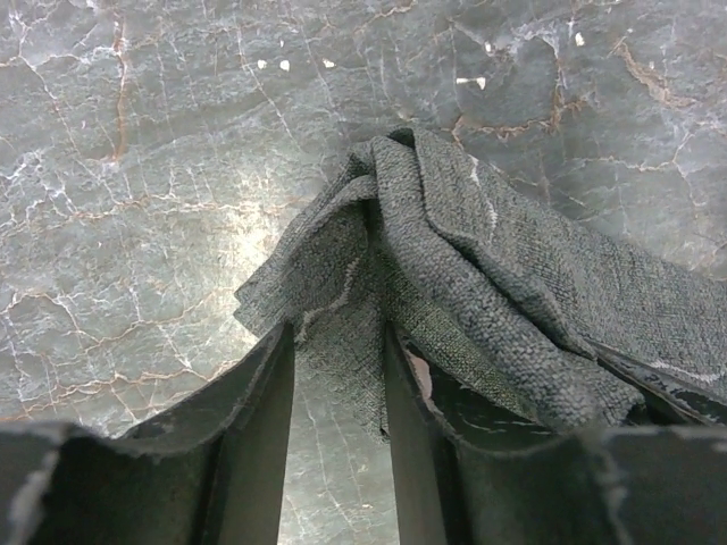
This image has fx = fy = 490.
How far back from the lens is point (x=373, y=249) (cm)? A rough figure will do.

14 cm

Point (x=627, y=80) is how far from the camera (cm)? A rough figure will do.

15 cm

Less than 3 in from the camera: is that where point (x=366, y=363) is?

No

